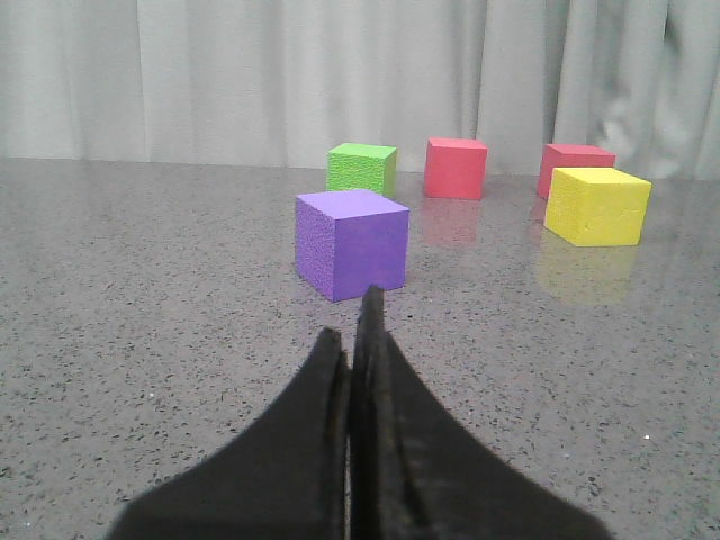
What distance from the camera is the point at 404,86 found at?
2.389ft

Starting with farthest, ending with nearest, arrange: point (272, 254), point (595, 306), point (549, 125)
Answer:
1. point (549, 125)
2. point (272, 254)
3. point (595, 306)

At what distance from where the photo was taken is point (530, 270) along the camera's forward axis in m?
0.443

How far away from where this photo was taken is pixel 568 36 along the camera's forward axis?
2.353 feet

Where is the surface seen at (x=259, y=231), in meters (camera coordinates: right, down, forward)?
(-0.092, -0.013, 0.499)

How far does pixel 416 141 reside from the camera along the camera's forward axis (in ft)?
2.486

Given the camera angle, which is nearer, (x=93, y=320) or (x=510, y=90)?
(x=93, y=320)

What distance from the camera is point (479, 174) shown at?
0.628m

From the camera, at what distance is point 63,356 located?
29.6cm

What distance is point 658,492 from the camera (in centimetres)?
22.5

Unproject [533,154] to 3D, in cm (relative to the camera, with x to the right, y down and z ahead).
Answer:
(24.1, -12.6, 77.1)

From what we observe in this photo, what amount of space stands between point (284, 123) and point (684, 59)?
1.793ft

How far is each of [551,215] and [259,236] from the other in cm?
28.3

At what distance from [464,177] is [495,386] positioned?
0.376 m

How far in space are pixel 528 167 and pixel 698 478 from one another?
59.0cm

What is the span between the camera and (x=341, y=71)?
71.8 cm

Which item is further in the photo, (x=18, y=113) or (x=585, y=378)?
(x=18, y=113)

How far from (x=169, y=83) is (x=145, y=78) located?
2.9 centimetres

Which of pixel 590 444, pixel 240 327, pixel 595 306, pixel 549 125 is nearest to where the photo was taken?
pixel 590 444

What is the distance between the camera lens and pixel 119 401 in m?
0.263

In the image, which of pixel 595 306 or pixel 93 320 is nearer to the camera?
pixel 93 320

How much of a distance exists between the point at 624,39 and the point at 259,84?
1.594 feet

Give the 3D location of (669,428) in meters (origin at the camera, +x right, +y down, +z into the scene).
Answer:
(0.147, 0.087, 0.264)
